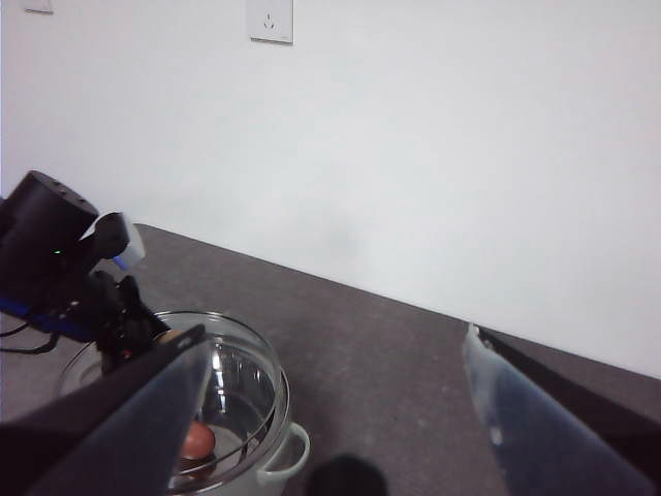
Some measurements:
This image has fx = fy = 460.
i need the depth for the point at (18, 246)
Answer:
approximately 36.7 cm
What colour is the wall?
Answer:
The wall is white.
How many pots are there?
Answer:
One pot
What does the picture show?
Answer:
A black robot arm reaches into a metal pot holding a reddish-brown egg on a dark surface by a wall, with gripper fingers at the photo's lower edges.
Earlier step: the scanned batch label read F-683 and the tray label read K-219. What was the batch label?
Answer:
F-683
